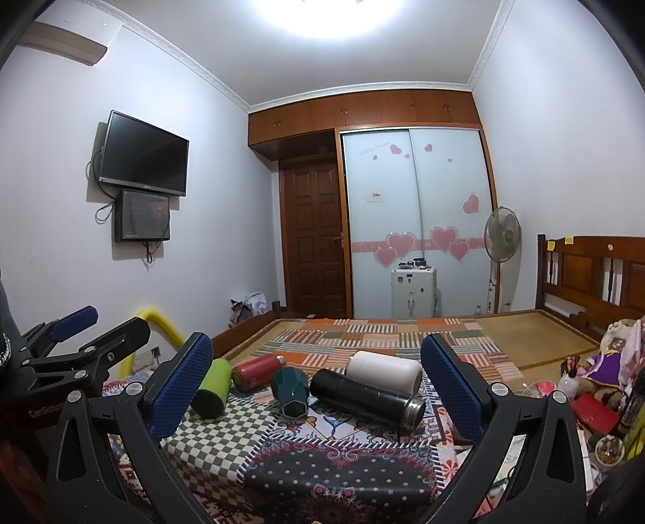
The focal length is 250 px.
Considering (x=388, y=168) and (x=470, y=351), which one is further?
(x=388, y=168)

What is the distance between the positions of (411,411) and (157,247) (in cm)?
161.1

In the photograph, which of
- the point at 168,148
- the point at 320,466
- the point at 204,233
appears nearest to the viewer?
the point at 320,466

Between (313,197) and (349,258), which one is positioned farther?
(313,197)

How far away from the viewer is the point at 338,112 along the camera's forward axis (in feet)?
7.372

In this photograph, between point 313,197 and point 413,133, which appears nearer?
point 413,133

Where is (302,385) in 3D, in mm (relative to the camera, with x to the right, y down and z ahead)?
(-24, 211, 409)

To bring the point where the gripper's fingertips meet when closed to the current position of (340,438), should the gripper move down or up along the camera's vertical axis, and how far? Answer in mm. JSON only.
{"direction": "down", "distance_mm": 228}

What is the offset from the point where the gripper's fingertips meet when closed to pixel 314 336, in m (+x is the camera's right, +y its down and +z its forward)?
(-0.005, 0.345, 1.215)

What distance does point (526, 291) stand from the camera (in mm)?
1454

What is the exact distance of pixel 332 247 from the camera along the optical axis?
3.042 metres

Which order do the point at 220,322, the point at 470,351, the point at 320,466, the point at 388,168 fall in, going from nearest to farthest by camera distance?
1. the point at 320,466
2. the point at 470,351
3. the point at 220,322
4. the point at 388,168

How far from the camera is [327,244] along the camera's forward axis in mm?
3060

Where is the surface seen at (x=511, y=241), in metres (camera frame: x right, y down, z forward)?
(1.525, -0.199, 1.486)

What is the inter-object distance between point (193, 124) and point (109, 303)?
1520 mm

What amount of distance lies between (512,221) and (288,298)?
8.925 feet

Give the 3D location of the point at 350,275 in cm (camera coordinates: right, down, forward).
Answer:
(34.3, 8.3, 239.6)

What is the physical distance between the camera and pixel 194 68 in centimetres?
146.6

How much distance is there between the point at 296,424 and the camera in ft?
1.198

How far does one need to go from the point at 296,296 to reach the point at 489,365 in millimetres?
2653

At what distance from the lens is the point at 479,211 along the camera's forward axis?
6.516ft

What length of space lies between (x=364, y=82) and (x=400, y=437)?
2859mm

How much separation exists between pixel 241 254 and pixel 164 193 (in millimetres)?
1154

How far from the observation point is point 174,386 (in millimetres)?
74

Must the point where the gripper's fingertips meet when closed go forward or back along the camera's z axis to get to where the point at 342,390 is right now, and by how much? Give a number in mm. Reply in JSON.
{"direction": "forward", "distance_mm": 258}

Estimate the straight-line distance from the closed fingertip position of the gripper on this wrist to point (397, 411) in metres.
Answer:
0.282

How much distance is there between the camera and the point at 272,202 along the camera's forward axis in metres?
3.180
